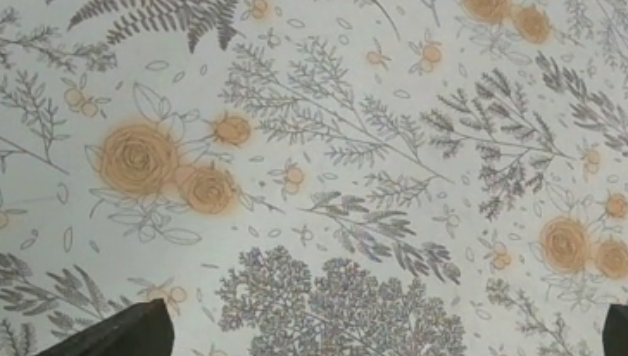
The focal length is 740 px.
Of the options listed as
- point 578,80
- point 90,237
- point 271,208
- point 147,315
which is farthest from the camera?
point 578,80

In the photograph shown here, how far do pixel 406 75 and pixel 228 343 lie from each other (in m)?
0.206

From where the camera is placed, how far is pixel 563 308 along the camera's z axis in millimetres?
477

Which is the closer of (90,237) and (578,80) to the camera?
(90,237)

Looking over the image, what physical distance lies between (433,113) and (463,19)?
7.5 centimetres

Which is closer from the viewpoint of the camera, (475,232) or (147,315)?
(147,315)

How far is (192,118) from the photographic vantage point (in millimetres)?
440

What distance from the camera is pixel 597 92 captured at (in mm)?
530

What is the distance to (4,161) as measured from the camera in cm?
40.7

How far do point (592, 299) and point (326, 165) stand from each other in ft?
0.670

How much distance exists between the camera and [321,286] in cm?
43.5

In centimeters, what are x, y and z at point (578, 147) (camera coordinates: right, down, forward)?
(18.9, -2.2, 51.3)

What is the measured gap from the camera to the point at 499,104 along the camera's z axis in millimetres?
503

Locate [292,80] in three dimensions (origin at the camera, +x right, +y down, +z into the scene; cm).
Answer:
(-1.2, -5.9, 46.4)

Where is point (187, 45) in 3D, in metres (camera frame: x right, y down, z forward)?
(-0.073, -0.077, 0.451)

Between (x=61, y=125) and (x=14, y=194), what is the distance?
4.5 cm

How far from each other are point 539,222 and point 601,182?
6.3 centimetres

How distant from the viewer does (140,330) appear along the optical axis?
13.3cm

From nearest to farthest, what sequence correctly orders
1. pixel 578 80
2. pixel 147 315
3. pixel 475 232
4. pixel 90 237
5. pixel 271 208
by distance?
1. pixel 147 315
2. pixel 90 237
3. pixel 271 208
4. pixel 475 232
5. pixel 578 80

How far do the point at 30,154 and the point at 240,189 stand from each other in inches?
4.41

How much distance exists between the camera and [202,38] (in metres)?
0.455

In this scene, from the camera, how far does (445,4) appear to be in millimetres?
511
